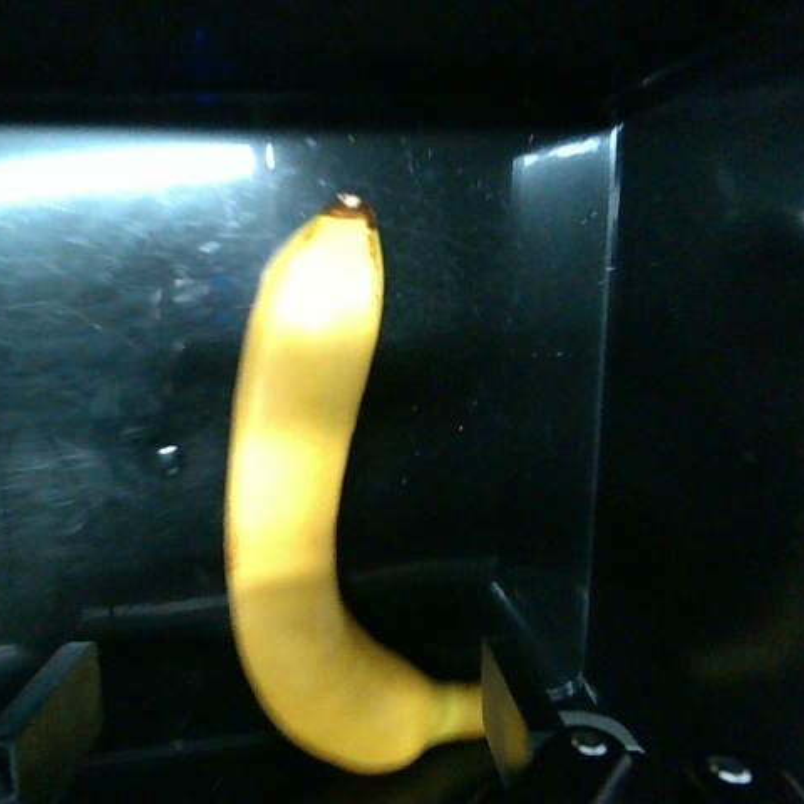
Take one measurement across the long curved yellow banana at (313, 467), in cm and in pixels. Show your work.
True span: about 17.0 cm
Opposite edges: (268, 264), (382, 772)
Apparent span = sqrt((382 - 268)^2 + (772 - 264)^2) = 521 px
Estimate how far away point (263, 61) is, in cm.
17.1
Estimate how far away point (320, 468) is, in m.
0.185
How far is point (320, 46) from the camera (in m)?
0.164
